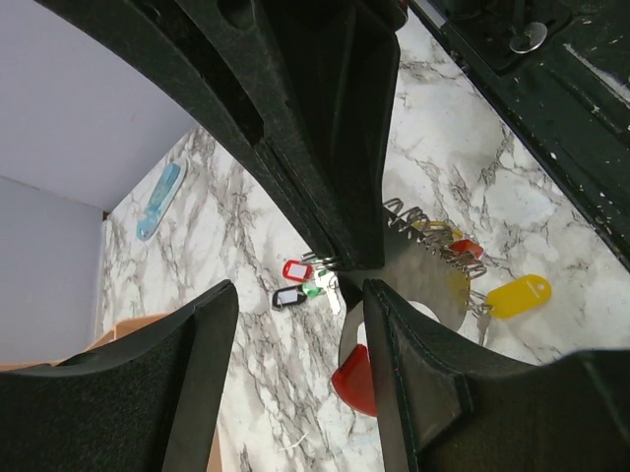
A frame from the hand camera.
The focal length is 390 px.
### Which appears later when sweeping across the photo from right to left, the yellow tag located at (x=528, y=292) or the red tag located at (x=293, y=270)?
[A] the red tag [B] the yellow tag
[A] the red tag

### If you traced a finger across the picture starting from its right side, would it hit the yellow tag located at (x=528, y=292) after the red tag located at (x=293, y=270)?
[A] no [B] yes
[A] no

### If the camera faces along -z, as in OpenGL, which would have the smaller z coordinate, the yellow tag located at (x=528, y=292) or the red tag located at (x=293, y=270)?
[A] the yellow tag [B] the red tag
[B] the red tag

